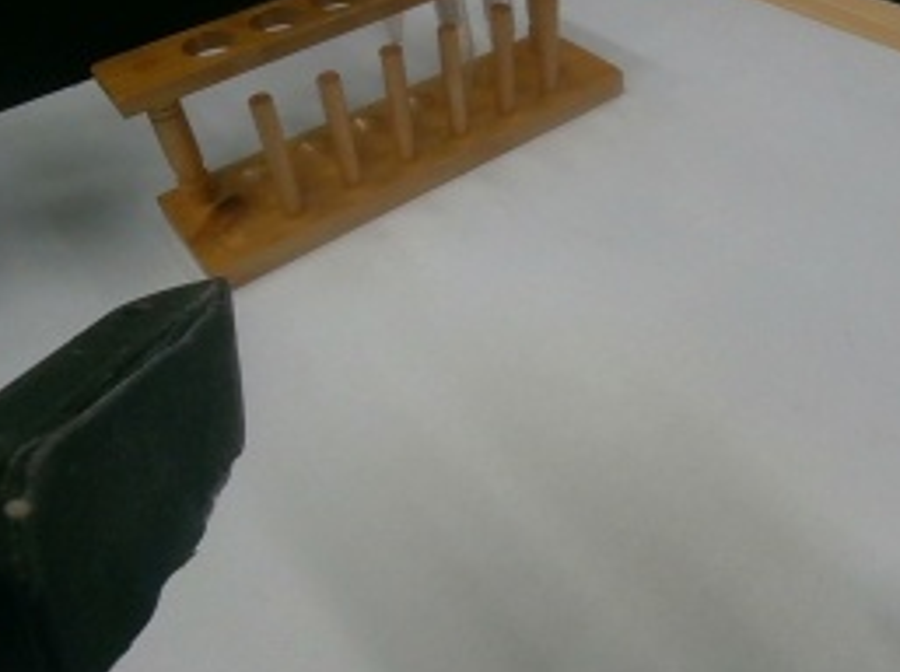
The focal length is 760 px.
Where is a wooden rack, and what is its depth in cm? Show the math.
Location: (257, 208)
Edges: (175, 171), (559, 27)
Span in pixels = sqrt((559 - 175)^2 + (171 - 27)^2) = 410 px
True span ≈ 20.2 cm
Distance = focal length * true span / span in pixels = 760 * 20.2 / 410 = 37.4 cm
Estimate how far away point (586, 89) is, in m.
0.41
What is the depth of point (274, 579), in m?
0.24
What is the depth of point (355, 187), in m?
0.36
